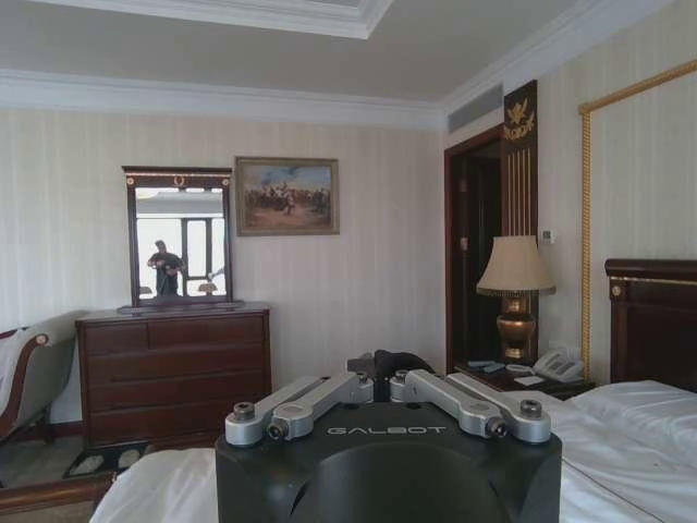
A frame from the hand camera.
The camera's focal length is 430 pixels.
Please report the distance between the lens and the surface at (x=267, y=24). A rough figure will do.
The camera is 2.3m from the surface at (x=267, y=24).
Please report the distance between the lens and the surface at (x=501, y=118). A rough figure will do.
The camera is 2.9m from the surface at (x=501, y=118).
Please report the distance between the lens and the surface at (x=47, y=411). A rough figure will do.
The camera is 2.9m from the surface at (x=47, y=411).
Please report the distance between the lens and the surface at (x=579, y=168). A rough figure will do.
The camera is 2.3m from the surface at (x=579, y=168).
